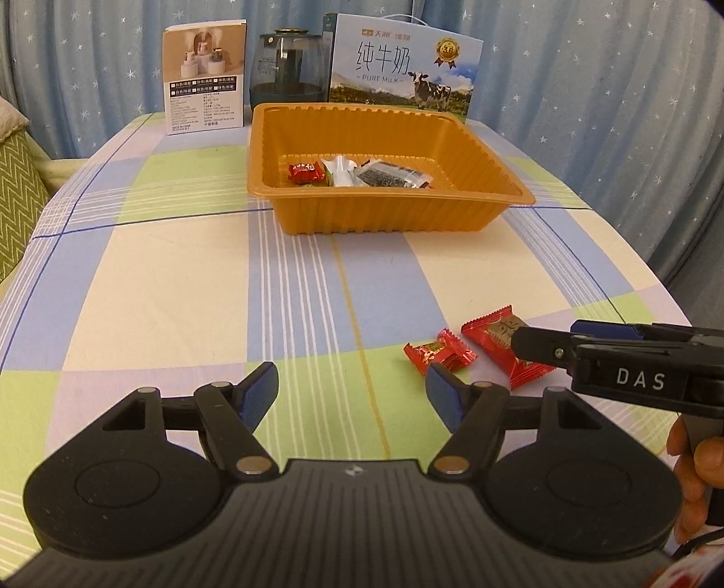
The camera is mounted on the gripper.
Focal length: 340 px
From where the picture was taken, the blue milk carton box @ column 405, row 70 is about 0.494 m away.
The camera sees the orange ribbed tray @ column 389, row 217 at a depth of 0.303 m.
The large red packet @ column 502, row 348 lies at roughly 0.213 m from the camera.
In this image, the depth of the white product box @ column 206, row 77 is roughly 0.421 m.
